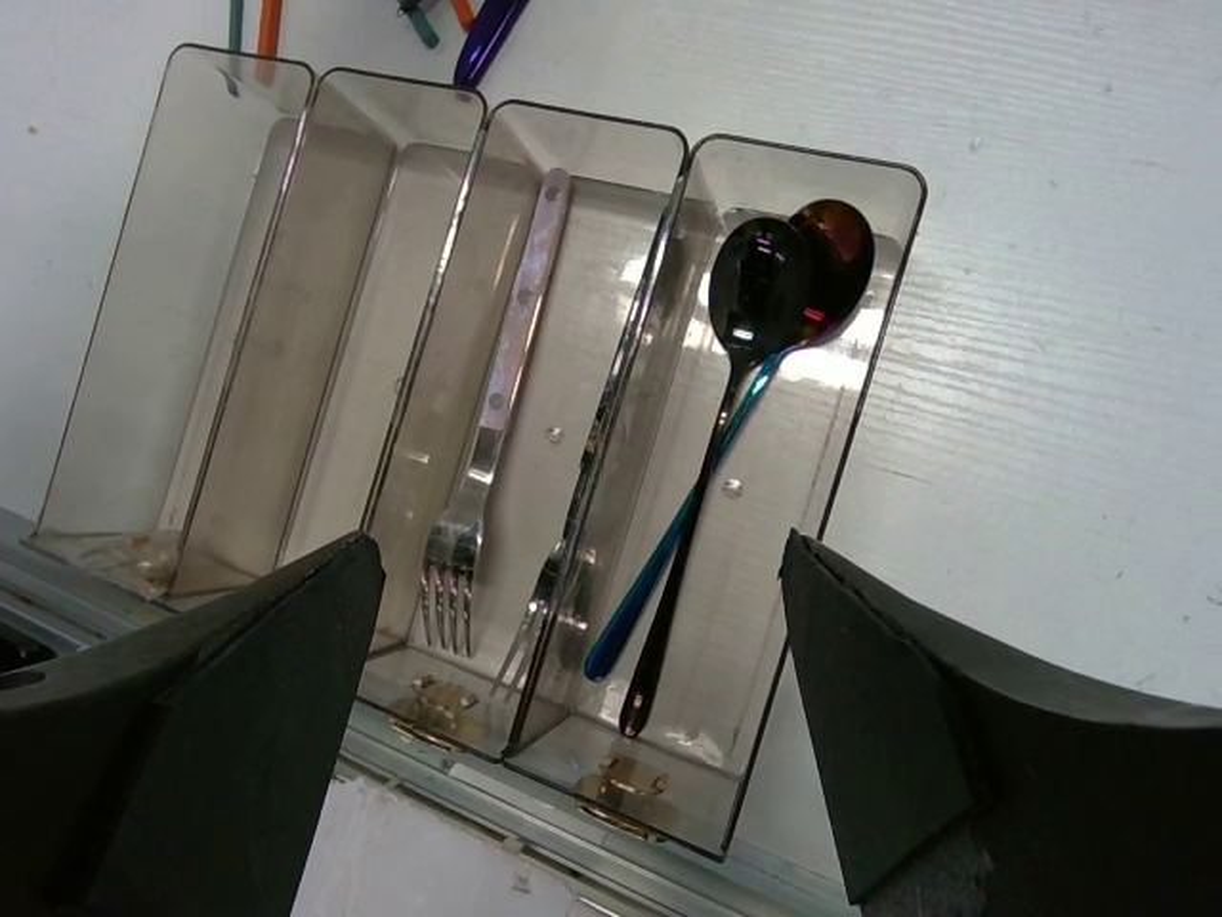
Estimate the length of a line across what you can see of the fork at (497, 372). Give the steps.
Real size: about 19.3 cm
Opposite edges: (438, 644), (533, 213)
Size in pixels = sqrt((533 - 438)^2 + (644 - 213)^2) = 441 px
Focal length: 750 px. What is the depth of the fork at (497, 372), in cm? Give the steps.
Depth = focal length * real size / size in pixels = 750 * 19.3 / 441 = 32.8 cm
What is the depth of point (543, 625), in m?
0.261
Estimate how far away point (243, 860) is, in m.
0.095
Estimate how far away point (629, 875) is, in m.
0.305
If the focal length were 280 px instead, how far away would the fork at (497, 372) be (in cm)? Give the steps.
Depth = focal length * real size / size in pixels = 280 * 19.3 / 441 = 12.3 cm
